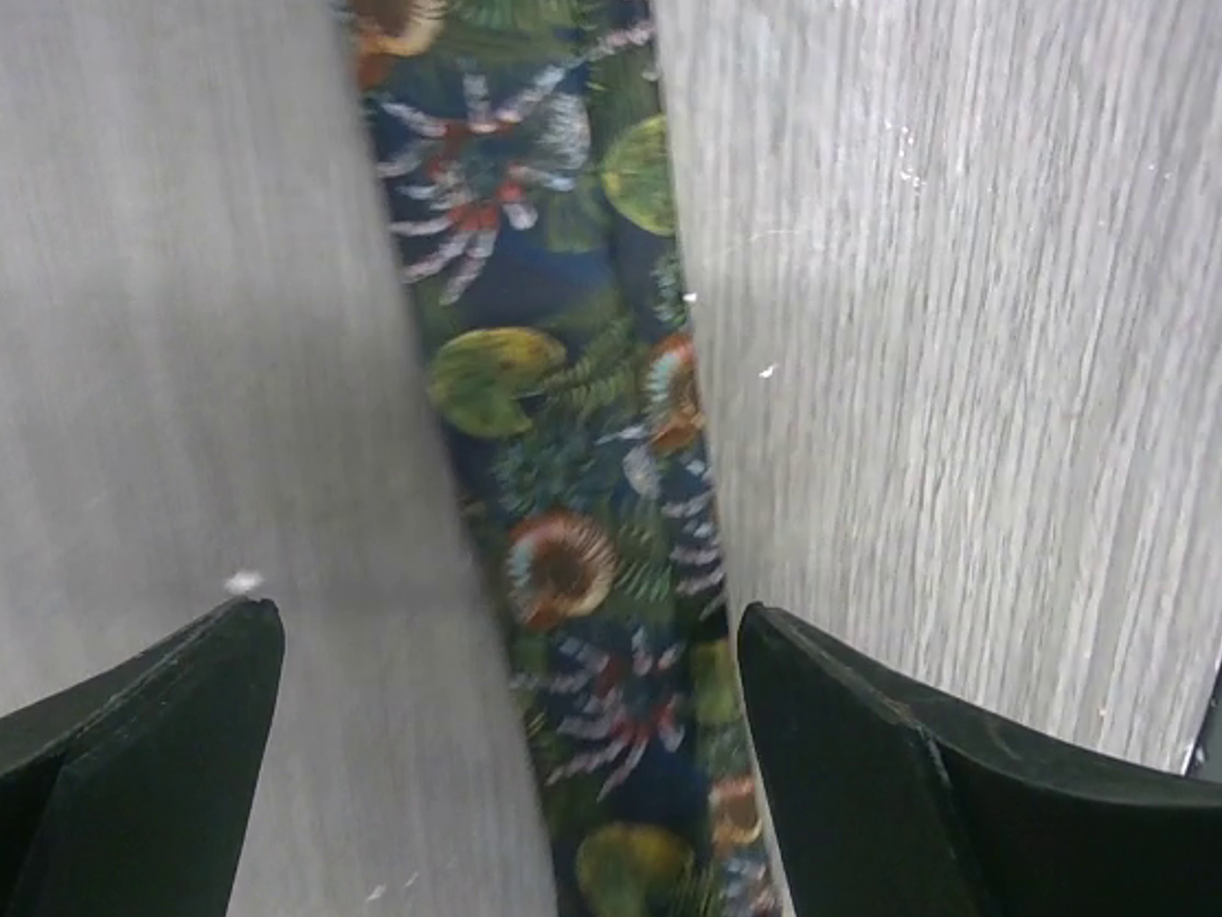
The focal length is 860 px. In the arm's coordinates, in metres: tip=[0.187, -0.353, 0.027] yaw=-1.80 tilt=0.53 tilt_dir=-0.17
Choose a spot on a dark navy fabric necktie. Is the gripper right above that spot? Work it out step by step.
Dark navy fabric necktie: at (510, 95)
Going straight down, the gripper lands at: (509, 616)
Gap right in the image ≈ 0.000 m
Gap up in the image ≈ 0.083 m
Image right, in the arm's axes = (cos(yaw), sin(yaw)) = (cos(-1.80), sin(-1.80)) = (-0.227, -0.974)
Image up, in the arm's axes = (-sin(yaw), cos(yaw)) = (0.974, -0.227)
Move = gap right · image right + gap up · image up = 0.000 · (-0.227, -0.974) + 0.083 · (0.974, -0.227) = (0.081, -0.019) m
Goal = tip + move = (0.187, -0.353) + (0.081, -0.019) = (0.268, -0.372) m
Length of the move = √(0.081² + (-0.019)²) = 0.083 m
Lined up (within 0.02 m)? 0.083 ≥ 0.02, so no
